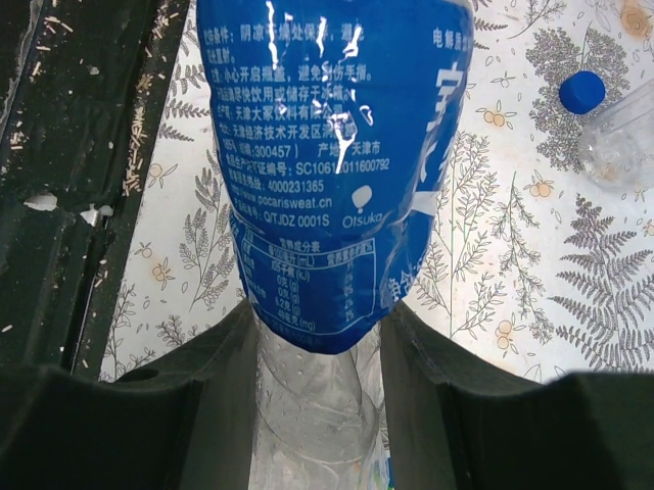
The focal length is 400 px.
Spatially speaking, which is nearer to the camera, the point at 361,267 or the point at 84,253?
the point at 361,267

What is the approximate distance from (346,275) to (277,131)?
2.9 centimetres

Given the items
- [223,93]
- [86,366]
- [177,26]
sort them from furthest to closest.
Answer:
[177,26] > [86,366] > [223,93]

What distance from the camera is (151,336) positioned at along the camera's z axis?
232 millimetres

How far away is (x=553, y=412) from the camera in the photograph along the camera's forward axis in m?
0.04

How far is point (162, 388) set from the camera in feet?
0.20

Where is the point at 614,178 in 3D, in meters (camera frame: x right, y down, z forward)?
(0.205, -0.051, 0.284)

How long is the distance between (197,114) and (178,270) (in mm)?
102

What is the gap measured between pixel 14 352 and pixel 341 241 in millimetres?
241

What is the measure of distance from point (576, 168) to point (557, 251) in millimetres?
68

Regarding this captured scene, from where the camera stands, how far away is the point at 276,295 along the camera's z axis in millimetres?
79

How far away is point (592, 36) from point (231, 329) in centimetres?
37.7

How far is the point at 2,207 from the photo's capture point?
23.4 centimetres

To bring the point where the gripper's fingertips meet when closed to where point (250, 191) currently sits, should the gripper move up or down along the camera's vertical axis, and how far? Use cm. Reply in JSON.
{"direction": "up", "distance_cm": 3.0}

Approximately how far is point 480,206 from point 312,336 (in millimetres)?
233

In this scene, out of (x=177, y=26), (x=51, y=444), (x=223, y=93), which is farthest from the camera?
(x=177, y=26)

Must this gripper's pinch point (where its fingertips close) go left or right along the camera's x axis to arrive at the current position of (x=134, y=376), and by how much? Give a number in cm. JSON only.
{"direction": "left", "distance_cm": 3.5}

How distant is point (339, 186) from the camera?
0.223 ft

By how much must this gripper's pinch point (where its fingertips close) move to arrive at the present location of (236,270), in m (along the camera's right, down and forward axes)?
(-0.054, -0.007, 0.097)

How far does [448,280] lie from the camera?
266mm

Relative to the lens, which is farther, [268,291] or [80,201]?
[80,201]

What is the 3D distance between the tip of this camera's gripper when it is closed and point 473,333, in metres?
0.15

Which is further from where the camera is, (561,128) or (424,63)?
(561,128)

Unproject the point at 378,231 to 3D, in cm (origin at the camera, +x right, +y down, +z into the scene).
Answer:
(1.0, -0.3, 7.5)

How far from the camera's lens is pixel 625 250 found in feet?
0.96

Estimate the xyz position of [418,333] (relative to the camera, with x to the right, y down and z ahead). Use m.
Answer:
(0.023, 0.021, 0.102)

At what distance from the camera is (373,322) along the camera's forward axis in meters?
0.08
